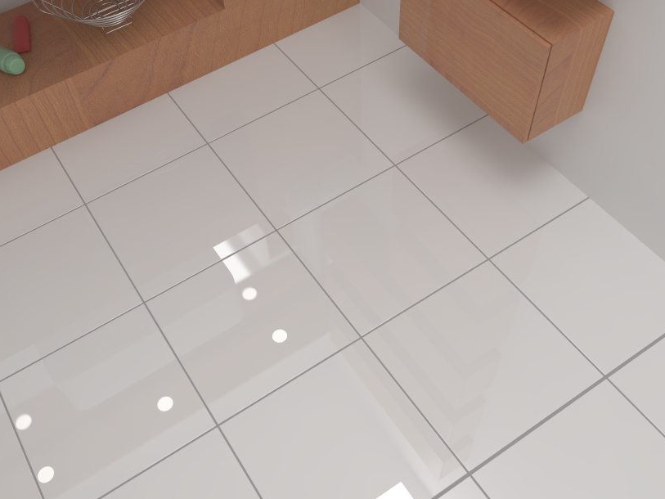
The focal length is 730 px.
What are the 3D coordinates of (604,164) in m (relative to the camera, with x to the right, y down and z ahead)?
(0.58, -0.18, 1.56)

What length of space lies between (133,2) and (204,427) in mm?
1100

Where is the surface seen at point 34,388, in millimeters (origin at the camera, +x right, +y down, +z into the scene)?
(-596, 279, 1431)

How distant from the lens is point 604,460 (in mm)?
1312

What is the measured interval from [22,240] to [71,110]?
0.36 m

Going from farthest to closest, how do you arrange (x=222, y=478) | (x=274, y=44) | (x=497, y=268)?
1. (x=274, y=44)
2. (x=497, y=268)
3. (x=222, y=478)

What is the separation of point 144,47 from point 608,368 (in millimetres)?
1285

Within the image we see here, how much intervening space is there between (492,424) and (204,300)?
2.08 ft

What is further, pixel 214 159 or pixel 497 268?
pixel 214 159

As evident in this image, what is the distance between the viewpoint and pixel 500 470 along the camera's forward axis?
1.31 meters

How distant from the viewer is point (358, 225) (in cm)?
164

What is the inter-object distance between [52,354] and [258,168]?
0.64 meters

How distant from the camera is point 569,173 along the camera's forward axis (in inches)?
65.9

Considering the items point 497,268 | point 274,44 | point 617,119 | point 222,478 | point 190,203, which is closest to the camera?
point 222,478

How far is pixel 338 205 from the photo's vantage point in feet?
5.49

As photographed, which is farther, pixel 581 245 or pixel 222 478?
pixel 581 245

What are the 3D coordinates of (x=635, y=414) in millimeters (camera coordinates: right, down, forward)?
(557, 304, 1359)

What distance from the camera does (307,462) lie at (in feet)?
4.35

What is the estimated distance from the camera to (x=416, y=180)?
1707mm

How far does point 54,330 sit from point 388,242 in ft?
2.42

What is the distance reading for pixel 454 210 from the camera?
165 centimetres

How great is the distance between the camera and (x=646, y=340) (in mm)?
1446

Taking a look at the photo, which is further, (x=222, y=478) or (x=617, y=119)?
(x=617, y=119)
